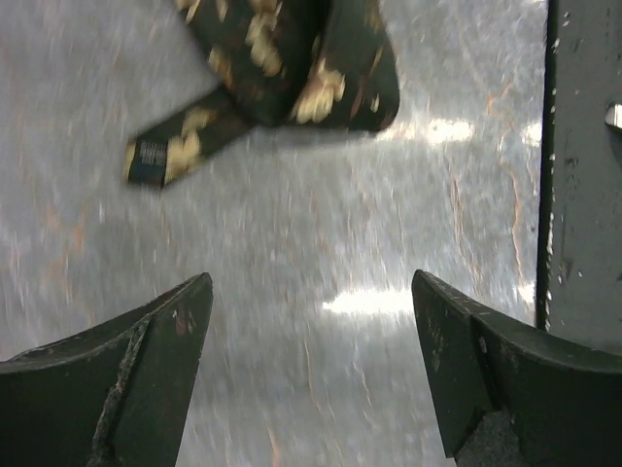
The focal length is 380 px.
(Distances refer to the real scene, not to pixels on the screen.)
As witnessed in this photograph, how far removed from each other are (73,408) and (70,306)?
0.621 ft

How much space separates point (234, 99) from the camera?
0.223 metres

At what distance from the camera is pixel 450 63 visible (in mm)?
247

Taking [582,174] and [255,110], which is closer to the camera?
[255,110]

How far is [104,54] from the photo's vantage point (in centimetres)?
21.8

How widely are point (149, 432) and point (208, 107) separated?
0.180m

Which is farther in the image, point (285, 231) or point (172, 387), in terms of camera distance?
point (285, 231)

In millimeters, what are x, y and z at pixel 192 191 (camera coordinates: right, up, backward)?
(-74, 26, -229)

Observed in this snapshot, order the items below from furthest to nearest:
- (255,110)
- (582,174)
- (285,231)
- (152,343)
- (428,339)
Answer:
(582,174) > (285,231) > (255,110) > (428,339) > (152,343)

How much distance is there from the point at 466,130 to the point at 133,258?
22.5cm

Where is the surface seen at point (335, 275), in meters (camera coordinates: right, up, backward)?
(0.012, -0.026, -0.244)

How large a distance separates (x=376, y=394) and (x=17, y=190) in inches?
9.87

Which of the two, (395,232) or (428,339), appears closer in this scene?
(428,339)

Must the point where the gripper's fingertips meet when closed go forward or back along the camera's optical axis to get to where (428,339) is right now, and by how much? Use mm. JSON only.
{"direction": "back", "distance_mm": 19}

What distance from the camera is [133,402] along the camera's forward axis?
8.6cm

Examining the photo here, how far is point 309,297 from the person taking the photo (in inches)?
9.54

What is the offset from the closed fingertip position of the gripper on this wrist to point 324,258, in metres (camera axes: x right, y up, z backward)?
(0.006, 0.004, -0.093)

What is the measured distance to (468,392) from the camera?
9.5 cm

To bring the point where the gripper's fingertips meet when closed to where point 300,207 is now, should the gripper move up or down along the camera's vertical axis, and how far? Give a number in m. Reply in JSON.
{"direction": "up", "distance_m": 0.035}

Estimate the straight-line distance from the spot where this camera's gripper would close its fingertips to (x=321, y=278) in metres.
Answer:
0.094

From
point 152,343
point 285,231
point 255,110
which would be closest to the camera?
point 152,343

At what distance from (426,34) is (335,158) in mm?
100

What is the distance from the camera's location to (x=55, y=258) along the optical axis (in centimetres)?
22.0

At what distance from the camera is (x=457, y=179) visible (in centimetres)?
25.2

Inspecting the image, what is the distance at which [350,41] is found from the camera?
0.621ft

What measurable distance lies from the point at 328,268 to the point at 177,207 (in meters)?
0.100

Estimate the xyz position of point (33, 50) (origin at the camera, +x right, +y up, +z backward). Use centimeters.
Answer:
(-16.0, 10.4, -21.3)
